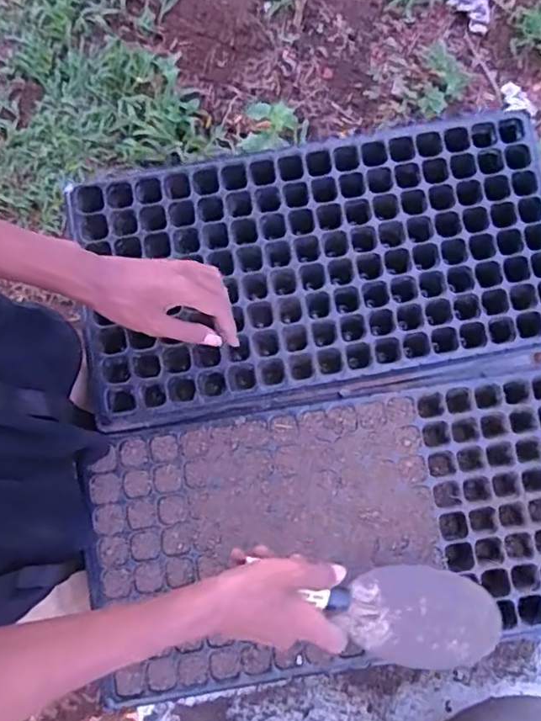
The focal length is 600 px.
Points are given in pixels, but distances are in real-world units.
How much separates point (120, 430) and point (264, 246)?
25.0 centimetres

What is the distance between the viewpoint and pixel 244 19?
5.057 ft

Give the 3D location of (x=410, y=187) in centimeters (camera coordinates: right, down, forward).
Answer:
(15.6, -19.2, 67.1)

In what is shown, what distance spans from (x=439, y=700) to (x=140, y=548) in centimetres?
35.7

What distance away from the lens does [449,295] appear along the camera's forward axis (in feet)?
2.14

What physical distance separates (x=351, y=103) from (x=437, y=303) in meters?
1.01

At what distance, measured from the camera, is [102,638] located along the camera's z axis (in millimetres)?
406

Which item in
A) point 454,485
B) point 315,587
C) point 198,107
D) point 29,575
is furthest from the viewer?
point 198,107

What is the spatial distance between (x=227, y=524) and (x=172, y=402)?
139 millimetres

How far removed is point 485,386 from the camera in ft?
2.12

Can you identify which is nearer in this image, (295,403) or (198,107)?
(295,403)

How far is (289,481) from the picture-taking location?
626mm

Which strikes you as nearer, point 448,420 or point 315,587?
point 315,587

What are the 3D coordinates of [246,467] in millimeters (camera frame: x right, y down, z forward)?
(-25, 112, 629)

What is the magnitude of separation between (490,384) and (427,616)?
0.25 m

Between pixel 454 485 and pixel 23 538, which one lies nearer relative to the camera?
pixel 23 538

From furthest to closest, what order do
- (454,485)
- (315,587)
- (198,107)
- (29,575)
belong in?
(198,107), (454,485), (29,575), (315,587)

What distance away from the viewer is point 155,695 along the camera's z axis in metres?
0.59

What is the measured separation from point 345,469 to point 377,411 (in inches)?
2.77

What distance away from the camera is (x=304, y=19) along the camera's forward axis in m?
1.51

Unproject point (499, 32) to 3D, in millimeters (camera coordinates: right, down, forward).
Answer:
(628, -900, 1657)

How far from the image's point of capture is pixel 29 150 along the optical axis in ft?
5.03

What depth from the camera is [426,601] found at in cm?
54.8
